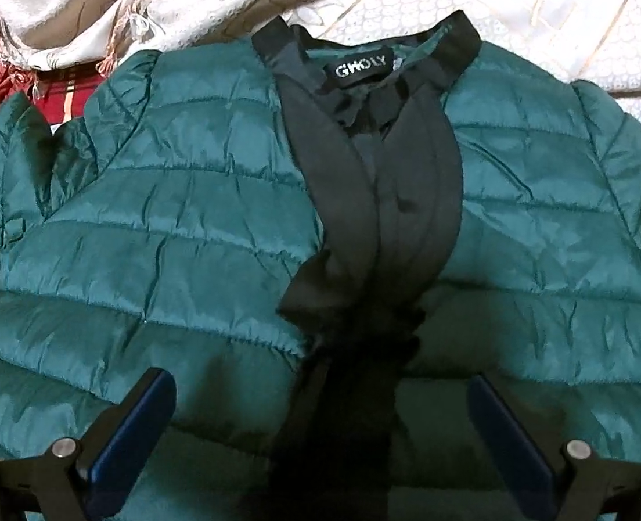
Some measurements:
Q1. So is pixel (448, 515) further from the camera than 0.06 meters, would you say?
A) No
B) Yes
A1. B)

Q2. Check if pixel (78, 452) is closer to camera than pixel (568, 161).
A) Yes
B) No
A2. A)

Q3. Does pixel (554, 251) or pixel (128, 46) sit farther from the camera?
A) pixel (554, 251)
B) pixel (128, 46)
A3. B)

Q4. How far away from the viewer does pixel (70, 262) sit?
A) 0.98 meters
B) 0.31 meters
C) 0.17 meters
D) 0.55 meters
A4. C)

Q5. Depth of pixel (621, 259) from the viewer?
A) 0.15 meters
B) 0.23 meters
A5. A)

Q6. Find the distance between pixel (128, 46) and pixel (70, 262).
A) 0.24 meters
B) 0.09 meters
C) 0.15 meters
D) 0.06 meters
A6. A)

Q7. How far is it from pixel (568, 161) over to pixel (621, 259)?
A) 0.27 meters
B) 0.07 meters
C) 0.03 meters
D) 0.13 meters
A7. B)

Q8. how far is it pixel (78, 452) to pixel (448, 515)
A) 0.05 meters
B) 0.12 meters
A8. B)

